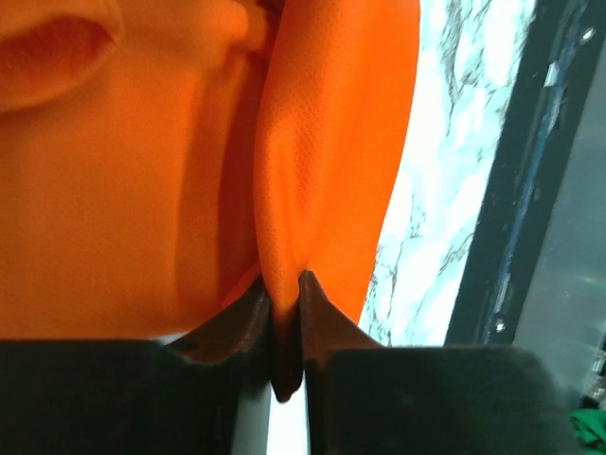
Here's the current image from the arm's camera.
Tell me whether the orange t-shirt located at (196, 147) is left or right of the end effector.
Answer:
left
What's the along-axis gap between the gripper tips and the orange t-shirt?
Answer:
18 mm
